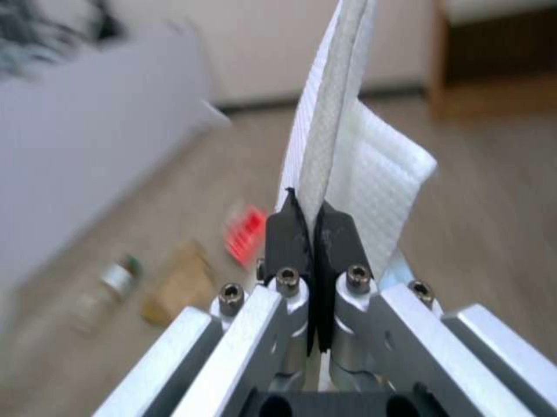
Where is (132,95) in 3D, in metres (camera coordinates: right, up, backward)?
(-0.634, 0.365, -1.208)

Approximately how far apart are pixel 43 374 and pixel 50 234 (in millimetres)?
489

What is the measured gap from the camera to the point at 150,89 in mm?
1297

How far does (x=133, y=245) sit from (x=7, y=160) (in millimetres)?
420

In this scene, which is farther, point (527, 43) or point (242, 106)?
point (242, 106)

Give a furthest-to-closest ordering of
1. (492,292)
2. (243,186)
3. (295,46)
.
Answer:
(295,46) → (243,186) → (492,292)

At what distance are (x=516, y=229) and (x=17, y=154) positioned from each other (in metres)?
1.280

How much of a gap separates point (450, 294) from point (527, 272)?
0.131 meters

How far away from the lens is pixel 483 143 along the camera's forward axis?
2.479ft

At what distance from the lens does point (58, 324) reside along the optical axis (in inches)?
25.03

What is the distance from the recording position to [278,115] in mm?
1225

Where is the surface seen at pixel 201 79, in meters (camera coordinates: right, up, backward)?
(-0.443, 0.547, -1.595)

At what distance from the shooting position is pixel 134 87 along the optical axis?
121.7cm

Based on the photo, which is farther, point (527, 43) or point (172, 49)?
point (172, 49)

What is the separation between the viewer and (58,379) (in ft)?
1.770

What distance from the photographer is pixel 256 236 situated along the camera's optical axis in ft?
2.318

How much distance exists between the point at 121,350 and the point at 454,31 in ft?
4.133

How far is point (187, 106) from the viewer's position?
150.8cm

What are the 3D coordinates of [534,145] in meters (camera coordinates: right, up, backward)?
(0.639, 0.118, -0.706)

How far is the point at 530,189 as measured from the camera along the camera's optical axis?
617 mm

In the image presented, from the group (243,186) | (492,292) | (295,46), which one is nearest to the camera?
(492,292)

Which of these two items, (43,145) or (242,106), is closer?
(43,145)

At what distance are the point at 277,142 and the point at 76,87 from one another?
727mm
